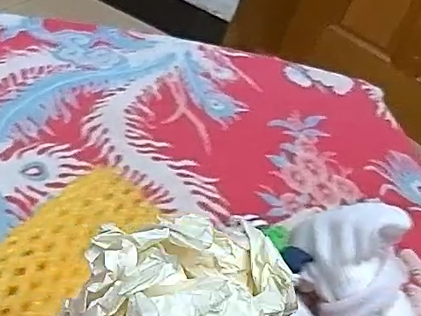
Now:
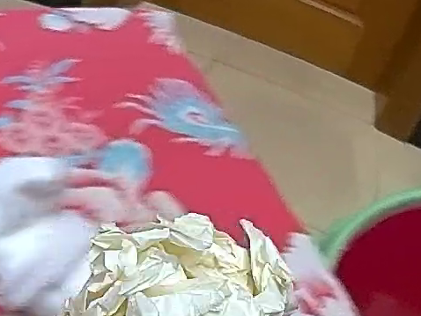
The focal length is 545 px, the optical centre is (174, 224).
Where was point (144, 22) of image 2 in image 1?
[368, 94]
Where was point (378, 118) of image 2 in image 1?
out of view
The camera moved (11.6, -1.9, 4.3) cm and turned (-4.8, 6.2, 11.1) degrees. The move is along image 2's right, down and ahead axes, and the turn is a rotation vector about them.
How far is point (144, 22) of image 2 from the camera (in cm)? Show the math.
Same point in image 1: (368, 94)
Lens distortion: too large to triangulate
Depth by eye ≈ 41.5 cm
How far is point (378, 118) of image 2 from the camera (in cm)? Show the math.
Same point in image 1: out of view, so can't triangulate
Depth by eye ≈ 141.4 cm
